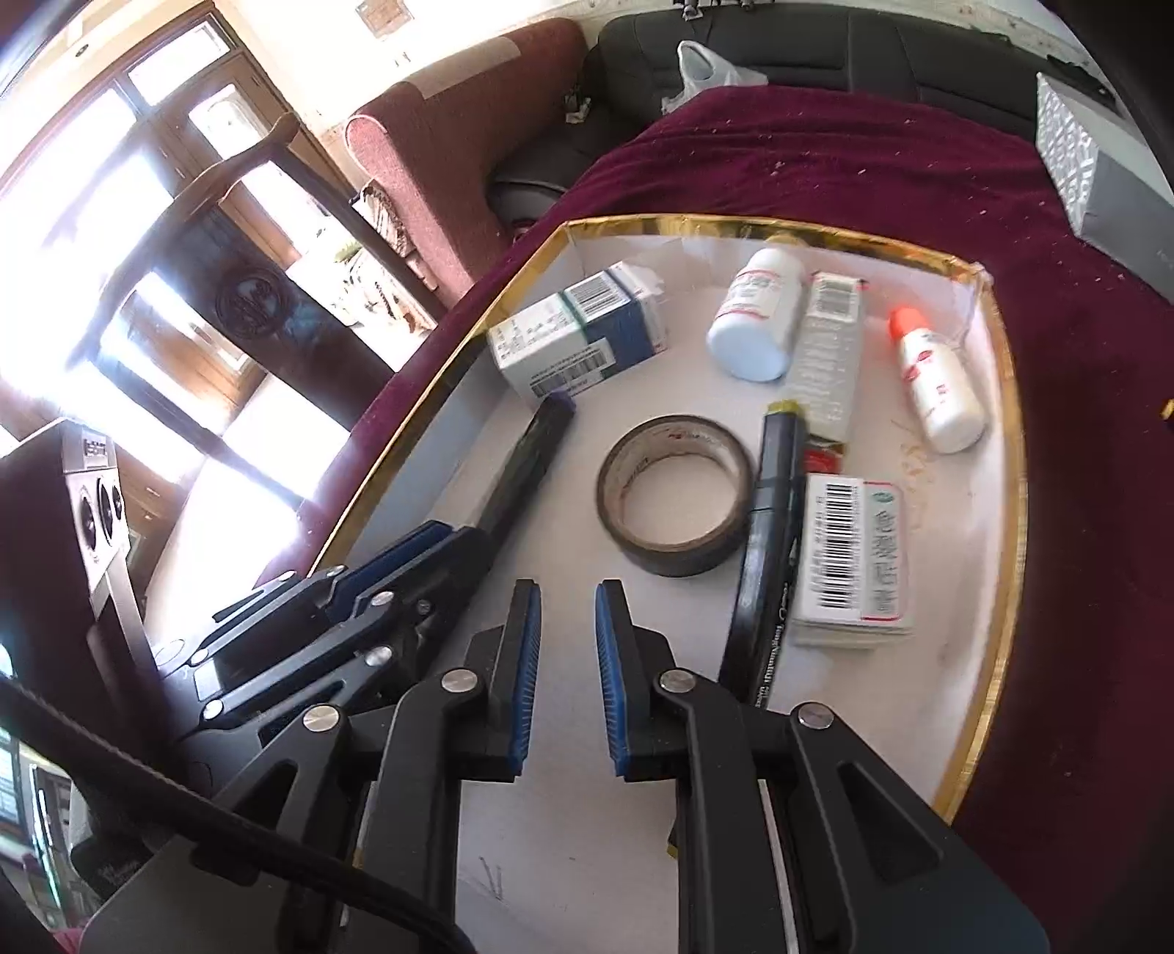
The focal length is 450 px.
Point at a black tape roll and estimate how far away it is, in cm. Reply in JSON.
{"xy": [661, 558], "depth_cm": 14.6}
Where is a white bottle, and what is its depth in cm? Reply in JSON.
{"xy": [756, 323], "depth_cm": 15.4}
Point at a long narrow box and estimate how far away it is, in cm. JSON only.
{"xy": [826, 353], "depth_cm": 14.3}
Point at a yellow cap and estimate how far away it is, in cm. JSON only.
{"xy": [784, 422], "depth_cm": 12.8}
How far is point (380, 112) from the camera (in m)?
0.75
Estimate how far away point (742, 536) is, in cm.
14.3
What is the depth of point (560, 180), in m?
0.99
